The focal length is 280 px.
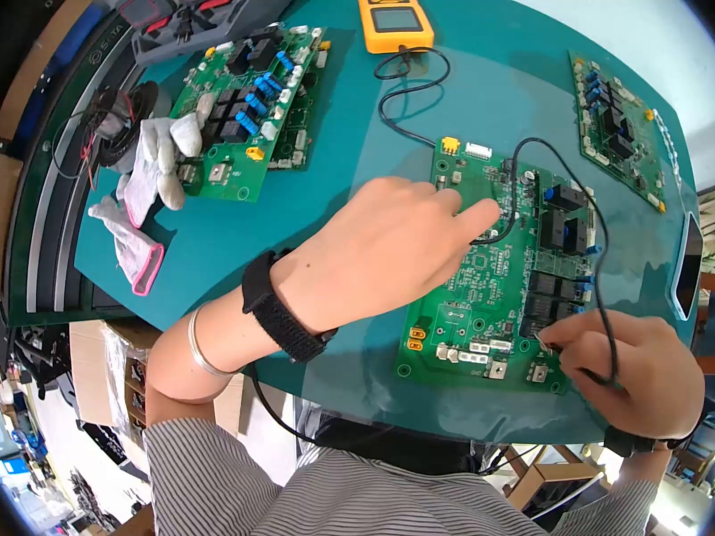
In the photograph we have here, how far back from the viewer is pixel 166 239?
244mm

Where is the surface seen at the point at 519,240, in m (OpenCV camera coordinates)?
(0.137, -0.024, 0.202)

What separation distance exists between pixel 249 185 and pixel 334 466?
29.9 centimetres

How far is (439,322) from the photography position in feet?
0.676

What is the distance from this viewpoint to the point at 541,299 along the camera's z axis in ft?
0.604

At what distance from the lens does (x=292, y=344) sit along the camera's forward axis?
0.146 m

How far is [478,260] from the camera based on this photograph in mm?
206

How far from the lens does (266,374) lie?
22.4 cm

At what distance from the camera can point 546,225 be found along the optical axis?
0.630 ft

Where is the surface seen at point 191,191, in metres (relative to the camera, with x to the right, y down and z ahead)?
(-0.151, -0.070, 0.211)

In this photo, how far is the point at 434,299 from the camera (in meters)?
0.208

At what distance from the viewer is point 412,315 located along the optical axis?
0.209 m

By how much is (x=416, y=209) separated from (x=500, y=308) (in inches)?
4.67

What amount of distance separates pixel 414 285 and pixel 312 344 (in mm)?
68

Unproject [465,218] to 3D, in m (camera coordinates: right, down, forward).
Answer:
(0.066, -0.030, 0.157)
